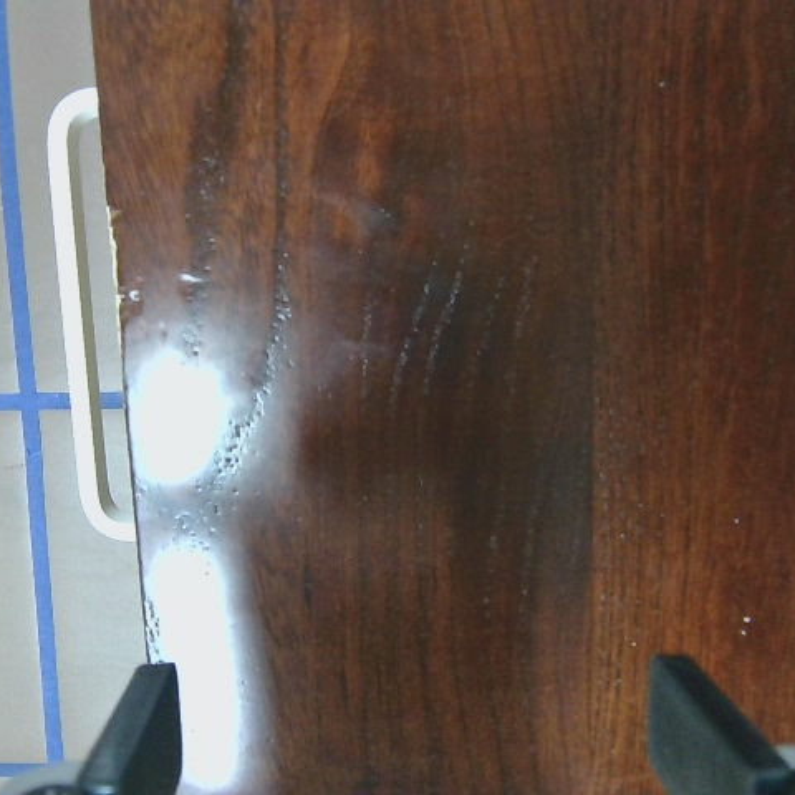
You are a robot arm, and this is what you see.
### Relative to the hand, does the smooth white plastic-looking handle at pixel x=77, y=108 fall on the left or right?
Relative to the end effector, the smooth white plastic-looking handle falls on the left.

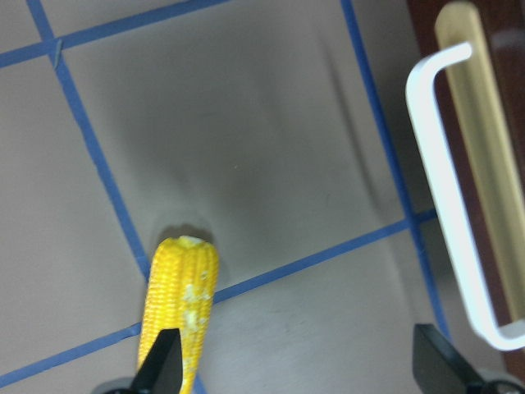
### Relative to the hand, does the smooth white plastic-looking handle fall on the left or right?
Relative to the end effector, the smooth white plastic-looking handle falls on the right.

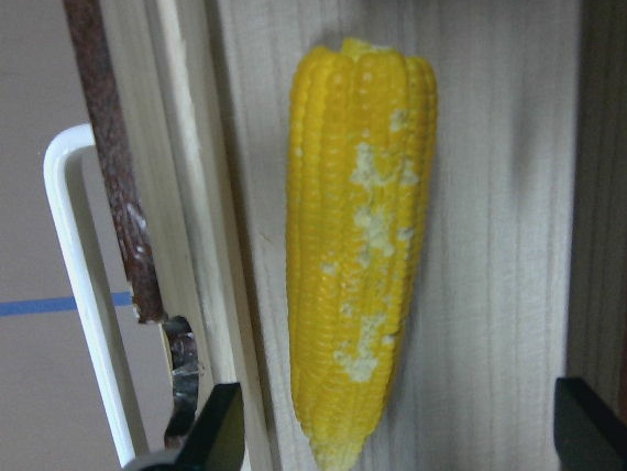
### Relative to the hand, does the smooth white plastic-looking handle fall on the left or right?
Relative to the end effector, the smooth white plastic-looking handle falls on the left.

